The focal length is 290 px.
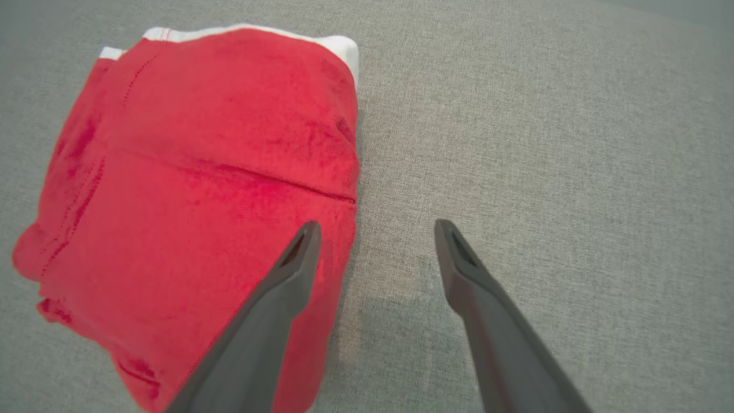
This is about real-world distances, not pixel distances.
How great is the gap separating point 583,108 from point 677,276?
116 millimetres

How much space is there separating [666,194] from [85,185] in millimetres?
326

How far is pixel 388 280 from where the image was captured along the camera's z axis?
0.156m

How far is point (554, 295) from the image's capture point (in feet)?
0.501

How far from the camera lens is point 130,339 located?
0.375 feet

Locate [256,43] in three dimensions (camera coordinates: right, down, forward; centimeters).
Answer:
(-4.9, -7.3, 12.5)

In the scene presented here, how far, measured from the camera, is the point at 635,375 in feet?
0.466

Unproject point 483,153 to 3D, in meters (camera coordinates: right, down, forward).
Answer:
(0.072, -0.033, 0.177)

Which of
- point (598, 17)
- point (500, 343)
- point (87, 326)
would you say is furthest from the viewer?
point (598, 17)

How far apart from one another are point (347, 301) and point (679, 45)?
0.326 meters

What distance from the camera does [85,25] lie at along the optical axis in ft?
0.735

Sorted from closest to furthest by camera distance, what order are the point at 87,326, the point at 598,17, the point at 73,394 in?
the point at 87,326, the point at 73,394, the point at 598,17

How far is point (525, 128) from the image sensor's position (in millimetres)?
183

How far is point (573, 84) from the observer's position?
0.196 meters

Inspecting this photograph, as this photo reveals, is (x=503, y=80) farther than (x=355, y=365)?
Yes

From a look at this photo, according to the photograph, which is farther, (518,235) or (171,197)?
(518,235)

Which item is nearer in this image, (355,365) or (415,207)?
(355,365)

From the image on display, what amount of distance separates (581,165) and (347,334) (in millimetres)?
172

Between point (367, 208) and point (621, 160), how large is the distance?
0.536 ft

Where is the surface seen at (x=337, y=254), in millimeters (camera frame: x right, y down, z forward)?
(-13, 21, 123)

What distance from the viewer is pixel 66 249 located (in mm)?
129

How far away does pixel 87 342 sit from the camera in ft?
0.505

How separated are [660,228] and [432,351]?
15.4 centimetres
